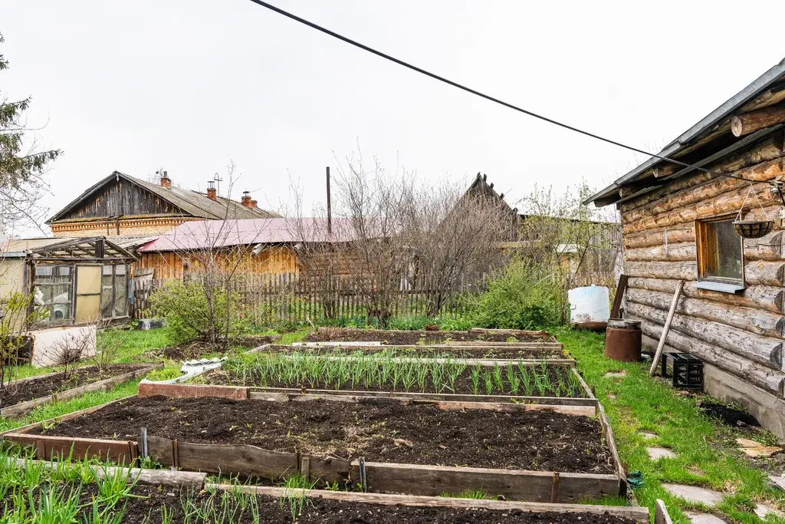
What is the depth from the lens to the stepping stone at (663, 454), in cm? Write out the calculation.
Edge pixels: (647, 454), (675, 453)
Real size parallel to the image plane ≈ 25.1 cm
Size in pixels = sqrt((675 - 647)^2 + (454 - 453)^2) = 28 px
Focal length ≈ 480 px
Distance = focal length * real size / size in pixels = 480 * 25.1 / 28 = 430.3 cm
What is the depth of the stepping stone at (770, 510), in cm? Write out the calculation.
Edge pixels: (754, 509), (784, 517)
Real size parallel to the image plane ≈ 21.3 cm
Size in pixels = sqrt((784 - 754)^2 + (517 - 509)^2) = 31 px
Distance = focal length * real size / size in pixels = 480 * 21.3 / 31 = 329.8 cm
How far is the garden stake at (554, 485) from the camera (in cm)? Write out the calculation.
Edge pixels: (557, 472), (552, 502)
Real size parallel to the image plane ≈ 19.0 cm
Size in pixels = sqrt((557 - 552)^2 + (502 - 472)^2) = 30 px
Distance = focal length * real size / size in pixels = 480 * 19.0 / 30 = 304.0 cm
